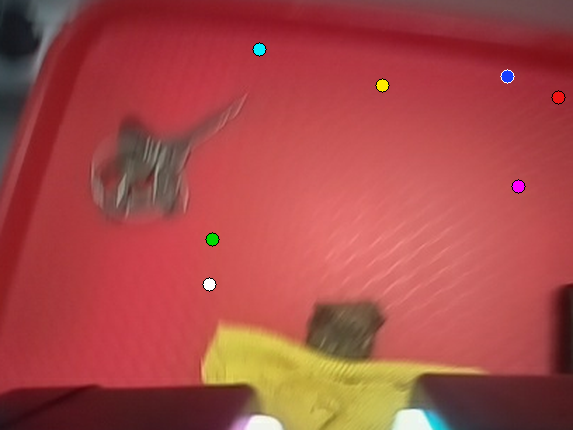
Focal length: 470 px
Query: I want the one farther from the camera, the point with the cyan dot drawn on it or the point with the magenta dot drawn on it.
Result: the point with the cyan dot drawn on it
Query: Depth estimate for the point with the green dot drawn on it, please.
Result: 29 cm
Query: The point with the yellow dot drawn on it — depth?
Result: 30 cm
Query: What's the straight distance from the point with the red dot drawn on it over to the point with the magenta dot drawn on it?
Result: 7 cm
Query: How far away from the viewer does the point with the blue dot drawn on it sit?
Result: 29 cm
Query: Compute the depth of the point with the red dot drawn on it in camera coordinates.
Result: 28 cm
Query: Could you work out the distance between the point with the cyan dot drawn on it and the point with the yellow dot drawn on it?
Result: 9 cm
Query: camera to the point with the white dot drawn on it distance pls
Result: 29 cm
